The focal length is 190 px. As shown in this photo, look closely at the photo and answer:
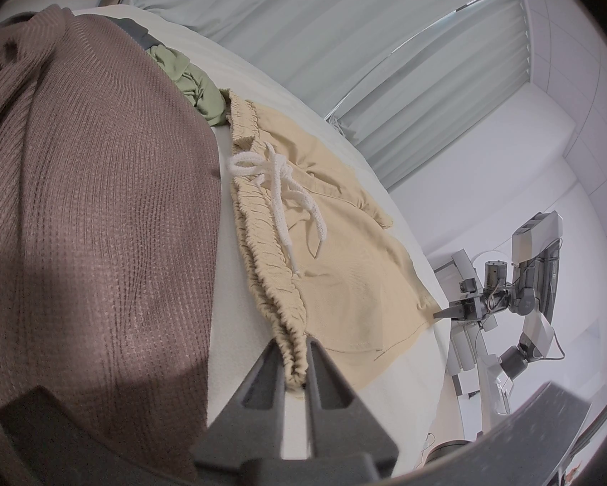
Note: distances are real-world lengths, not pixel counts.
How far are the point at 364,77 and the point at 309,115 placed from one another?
674 millimetres

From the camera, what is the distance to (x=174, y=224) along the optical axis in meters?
0.084

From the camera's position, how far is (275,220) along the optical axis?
0.127 meters

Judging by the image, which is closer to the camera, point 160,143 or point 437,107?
point 160,143

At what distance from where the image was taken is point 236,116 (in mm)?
162

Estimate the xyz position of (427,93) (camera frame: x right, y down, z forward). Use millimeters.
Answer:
(1033, -1206, 1089)

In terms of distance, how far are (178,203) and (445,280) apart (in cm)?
290.0

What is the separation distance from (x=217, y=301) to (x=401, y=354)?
0.237 m

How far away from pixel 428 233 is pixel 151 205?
2511 millimetres

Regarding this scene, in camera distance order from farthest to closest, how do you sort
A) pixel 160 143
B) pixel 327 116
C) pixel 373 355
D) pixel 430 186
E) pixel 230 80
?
pixel 430 186
pixel 327 116
pixel 230 80
pixel 373 355
pixel 160 143

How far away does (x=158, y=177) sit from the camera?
0.262 ft

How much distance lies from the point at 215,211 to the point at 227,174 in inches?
2.09

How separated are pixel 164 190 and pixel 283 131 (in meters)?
0.163

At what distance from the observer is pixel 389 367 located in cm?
17.3

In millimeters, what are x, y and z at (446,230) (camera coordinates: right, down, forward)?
(1711, -145, 1912)

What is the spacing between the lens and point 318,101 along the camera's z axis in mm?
1082

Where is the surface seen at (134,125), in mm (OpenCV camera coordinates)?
(-89, -63, 65)

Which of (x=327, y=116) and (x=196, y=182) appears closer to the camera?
(x=196, y=182)

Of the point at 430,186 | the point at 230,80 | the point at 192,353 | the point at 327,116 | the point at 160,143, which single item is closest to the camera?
the point at 192,353

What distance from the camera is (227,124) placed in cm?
19.5

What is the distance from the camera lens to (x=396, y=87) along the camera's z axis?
102.6 cm

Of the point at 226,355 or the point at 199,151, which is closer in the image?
the point at 226,355

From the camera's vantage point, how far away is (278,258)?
0.114 m
